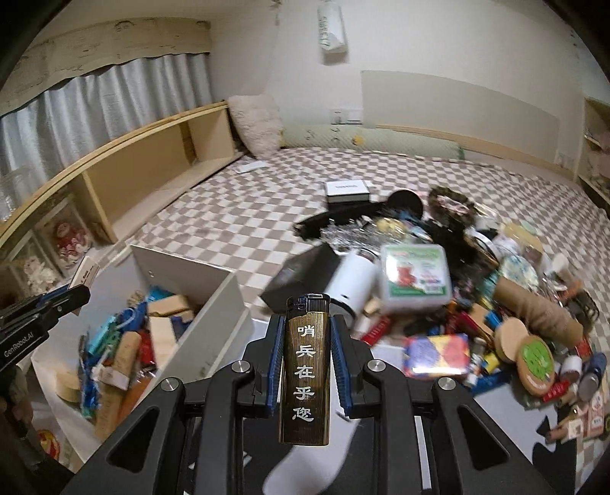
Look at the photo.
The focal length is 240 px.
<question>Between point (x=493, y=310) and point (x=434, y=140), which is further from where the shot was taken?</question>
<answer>point (x=434, y=140)</answer>
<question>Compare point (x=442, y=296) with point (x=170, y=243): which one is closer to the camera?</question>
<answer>point (x=442, y=296)</answer>
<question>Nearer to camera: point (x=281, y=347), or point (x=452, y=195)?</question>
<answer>point (x=281, y=347)</answer>
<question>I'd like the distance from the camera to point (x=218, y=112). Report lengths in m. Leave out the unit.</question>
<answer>0.859</answer>
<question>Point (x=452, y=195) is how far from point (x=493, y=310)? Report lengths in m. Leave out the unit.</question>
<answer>0.391</answer>
